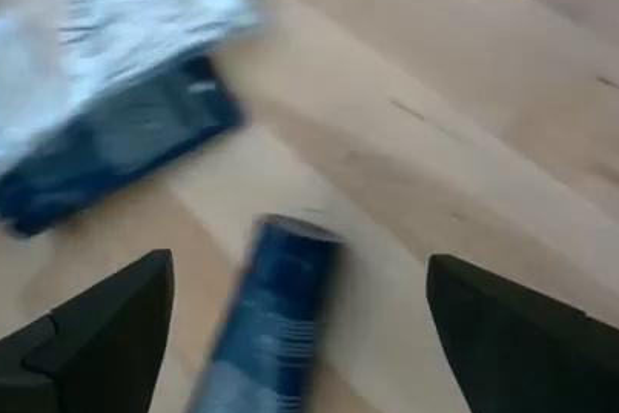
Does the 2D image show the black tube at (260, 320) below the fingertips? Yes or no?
Yes.
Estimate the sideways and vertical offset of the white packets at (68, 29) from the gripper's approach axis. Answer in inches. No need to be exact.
You'd move 4 inches left and 2 inches up.
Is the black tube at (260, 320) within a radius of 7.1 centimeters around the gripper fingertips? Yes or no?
yes
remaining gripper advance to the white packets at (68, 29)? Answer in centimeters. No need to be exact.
12 centimeters more.
